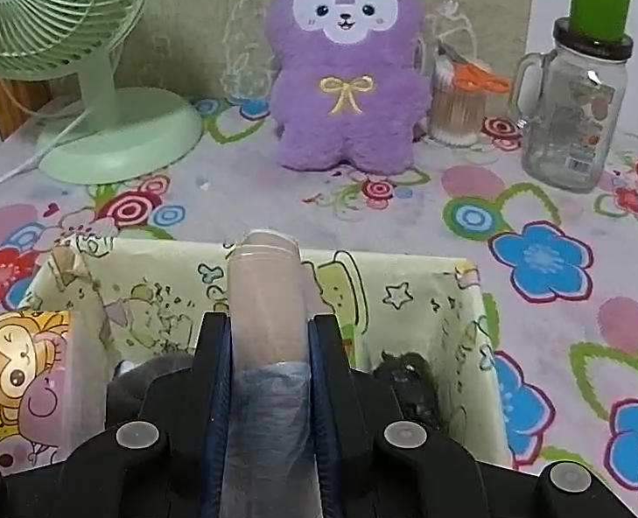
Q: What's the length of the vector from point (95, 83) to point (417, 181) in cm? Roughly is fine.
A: 31 cm.
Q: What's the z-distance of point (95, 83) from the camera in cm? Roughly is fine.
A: 45 cm.
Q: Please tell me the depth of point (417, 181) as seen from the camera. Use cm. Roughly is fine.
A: 45 cm.
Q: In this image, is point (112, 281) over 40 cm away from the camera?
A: No.
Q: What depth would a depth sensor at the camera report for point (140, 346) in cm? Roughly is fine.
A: 28 cm.
